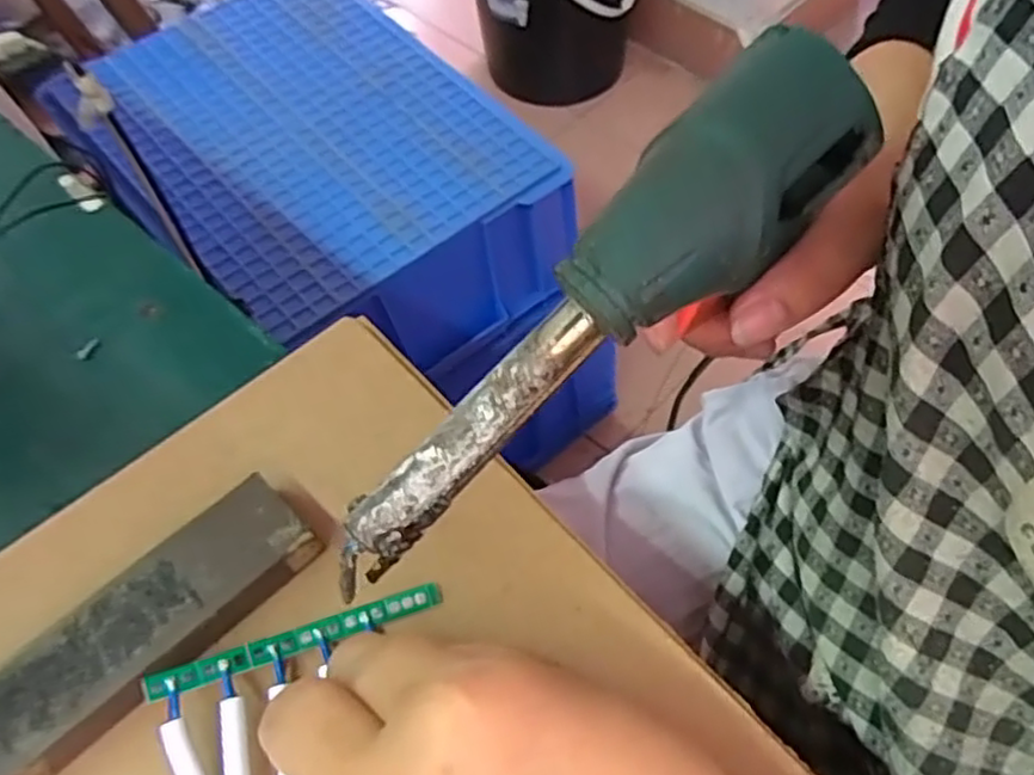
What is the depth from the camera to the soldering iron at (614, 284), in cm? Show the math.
Edge pixels: (339, 584), (853, 70)
Physical size across the line of sight ~ 18.7 cm
Size in the image = sqrt((853 - 339)**2 + (584 - 70)**2) = 727 px
Focal length ~ 780 px
Distance from the camera = focal length * physical size / size in the image = 780 * 18.7 / 727 = 20.1 cm
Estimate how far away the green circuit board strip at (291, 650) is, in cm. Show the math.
Edge pixels: (143, 693), (440, 593)
Physical size across the line of sight ~ 9.0 cm
Size in the image = sqrt((440 - 143)**2 + (693 - 593)**2) = 313 px
Distance from the camera = focal length * physical size / size in the image = 780 * 9.0 / 313 = 22.4 cm
